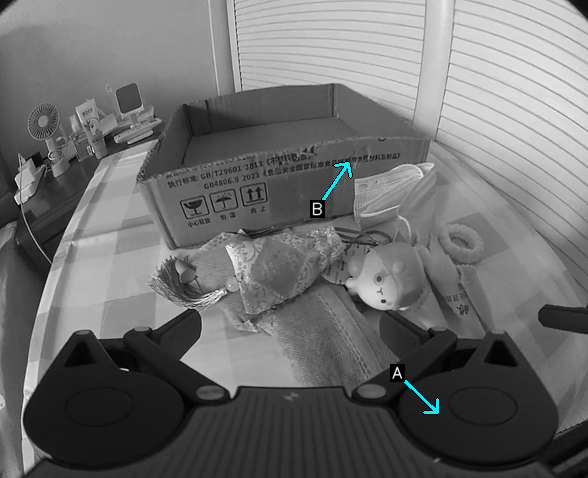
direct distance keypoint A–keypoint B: 7.7 inches
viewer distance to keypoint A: 1.9 inches
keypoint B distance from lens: 8.3 inches
